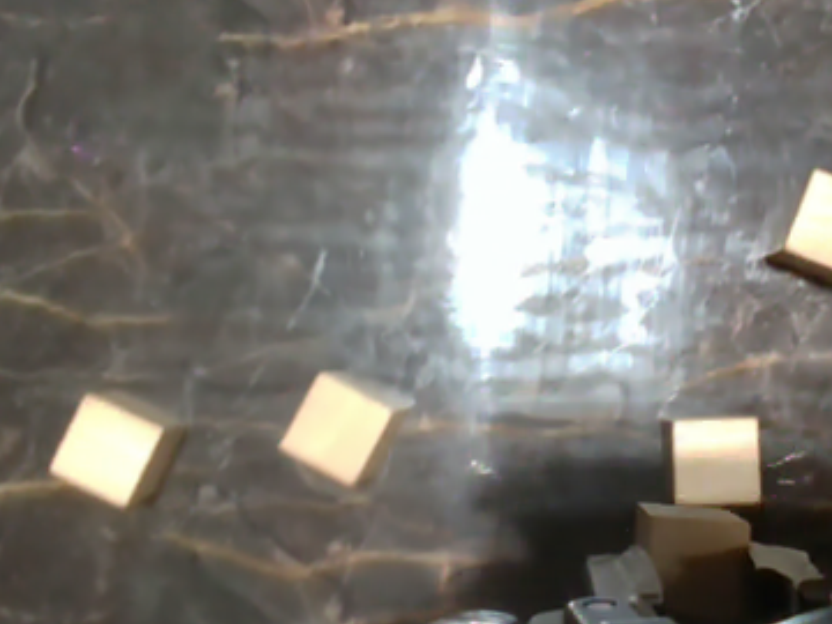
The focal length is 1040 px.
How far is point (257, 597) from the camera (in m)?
0.259
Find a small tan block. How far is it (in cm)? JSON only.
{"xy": [347, 419], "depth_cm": 23.9}
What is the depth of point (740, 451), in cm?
24.0
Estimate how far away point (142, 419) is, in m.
0.241
